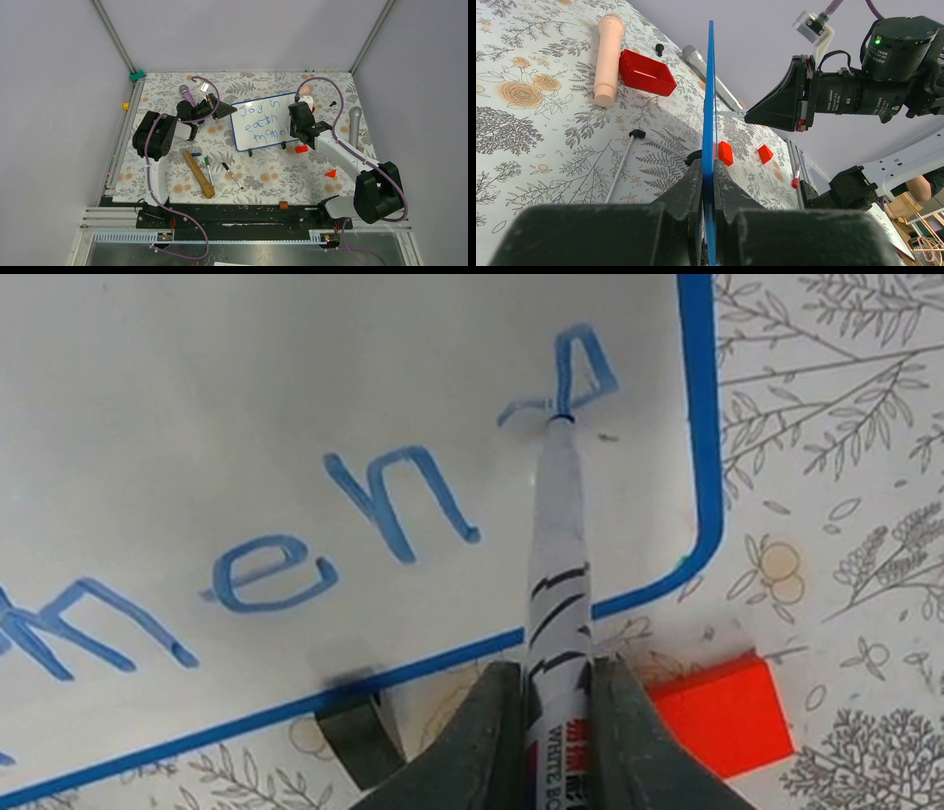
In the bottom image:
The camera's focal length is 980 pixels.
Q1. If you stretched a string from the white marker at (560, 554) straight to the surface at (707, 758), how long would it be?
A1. ~11.0 cm

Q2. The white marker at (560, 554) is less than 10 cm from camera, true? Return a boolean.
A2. false

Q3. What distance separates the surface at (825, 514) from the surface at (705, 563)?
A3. ~3.7 cm

